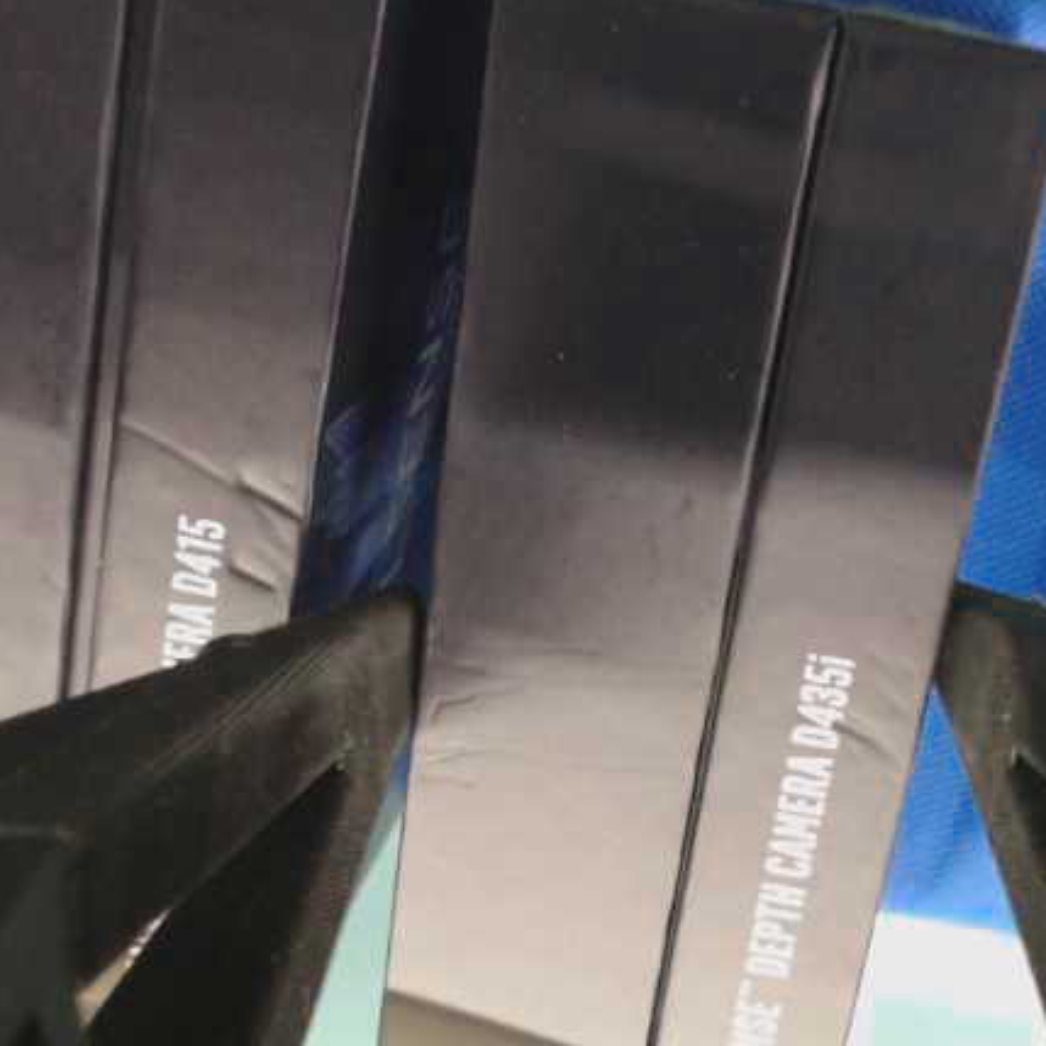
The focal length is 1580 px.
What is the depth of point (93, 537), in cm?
16.5
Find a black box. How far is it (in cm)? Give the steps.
Pixel: (652, 106)
Opposite edges: (443, 507), (733, 560)
Apparent size = sqrt((733 - 443)^2 + (560 - 507)^2) = 295 px
Actual size: about 2.8 cm
Distance = focal length * actual size / apparent size = 1580 * 2.8 / 295 = 15.0 cm
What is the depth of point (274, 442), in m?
0.161
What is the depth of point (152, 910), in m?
0.104
